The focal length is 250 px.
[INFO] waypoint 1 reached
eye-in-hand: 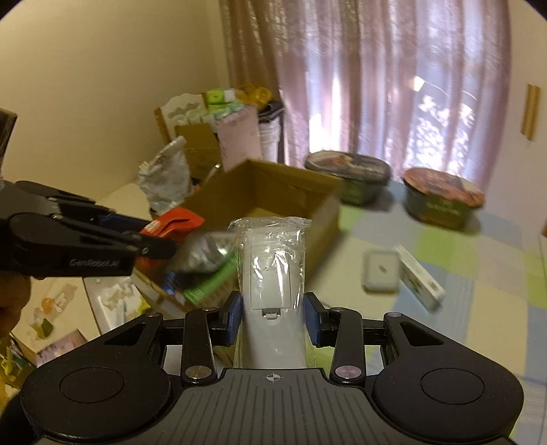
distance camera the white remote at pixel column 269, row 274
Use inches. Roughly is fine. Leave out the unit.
5
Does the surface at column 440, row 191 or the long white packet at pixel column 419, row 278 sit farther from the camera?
surface at column 440, row 191
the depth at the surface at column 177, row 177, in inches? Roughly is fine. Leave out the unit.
44
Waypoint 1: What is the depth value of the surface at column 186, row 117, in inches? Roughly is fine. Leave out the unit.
44
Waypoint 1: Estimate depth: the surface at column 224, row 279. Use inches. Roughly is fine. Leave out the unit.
15
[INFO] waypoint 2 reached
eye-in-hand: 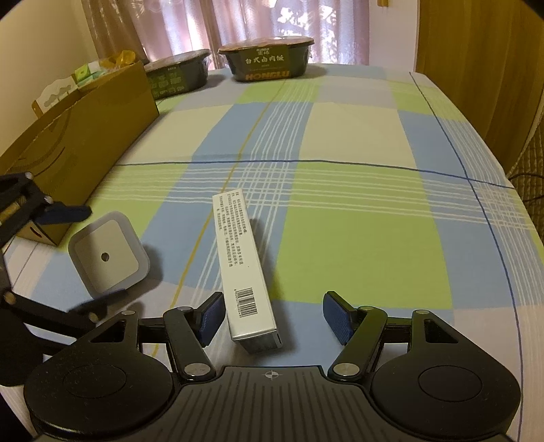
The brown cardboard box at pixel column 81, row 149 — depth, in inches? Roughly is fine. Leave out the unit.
11
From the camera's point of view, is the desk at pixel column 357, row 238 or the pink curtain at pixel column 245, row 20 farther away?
pink curtain
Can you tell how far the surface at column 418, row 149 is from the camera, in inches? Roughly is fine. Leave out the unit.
11
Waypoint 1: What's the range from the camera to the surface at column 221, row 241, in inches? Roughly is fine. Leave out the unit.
16
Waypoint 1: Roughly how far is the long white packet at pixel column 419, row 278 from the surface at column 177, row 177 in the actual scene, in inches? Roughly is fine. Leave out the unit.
42
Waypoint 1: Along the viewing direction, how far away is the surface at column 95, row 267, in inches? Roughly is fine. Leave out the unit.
4
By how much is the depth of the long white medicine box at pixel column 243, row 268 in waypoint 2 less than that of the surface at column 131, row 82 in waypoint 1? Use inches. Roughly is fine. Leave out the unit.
42
